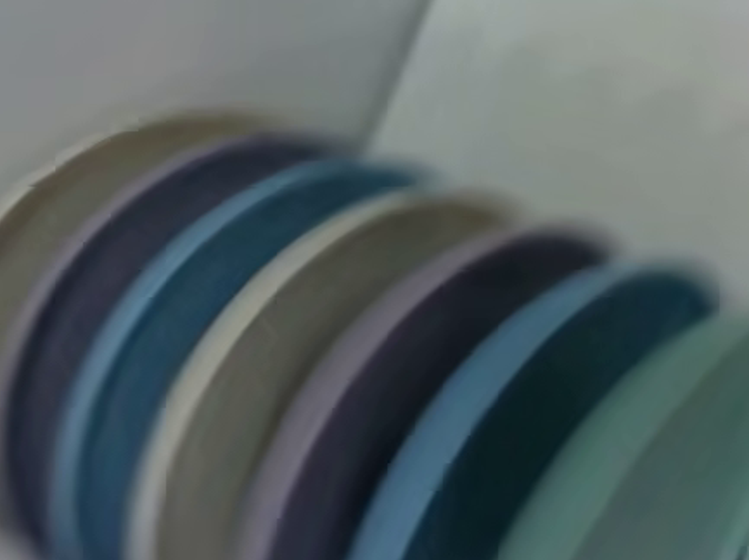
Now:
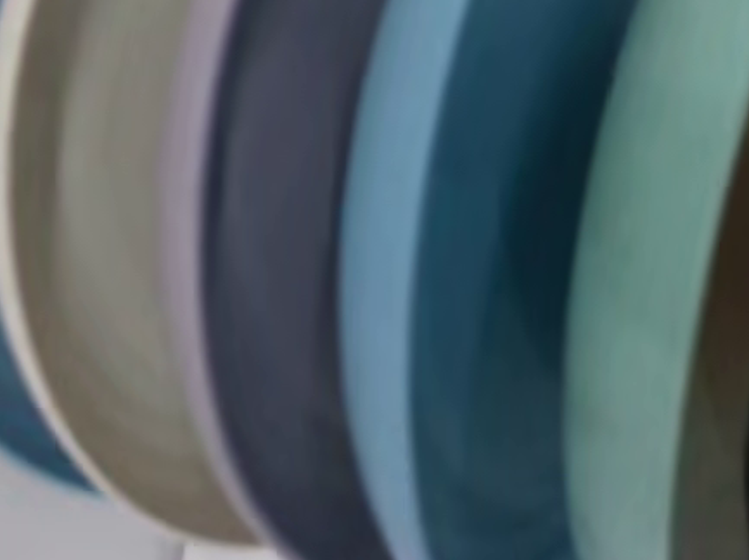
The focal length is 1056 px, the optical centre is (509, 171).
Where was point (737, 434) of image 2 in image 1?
on the gripper
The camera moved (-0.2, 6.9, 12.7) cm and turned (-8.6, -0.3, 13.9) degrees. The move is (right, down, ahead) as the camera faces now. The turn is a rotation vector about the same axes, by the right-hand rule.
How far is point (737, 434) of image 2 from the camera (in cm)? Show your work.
Match in image 1: it moves with the camera, so can't triangulate
Depth ~ 11.6 cm
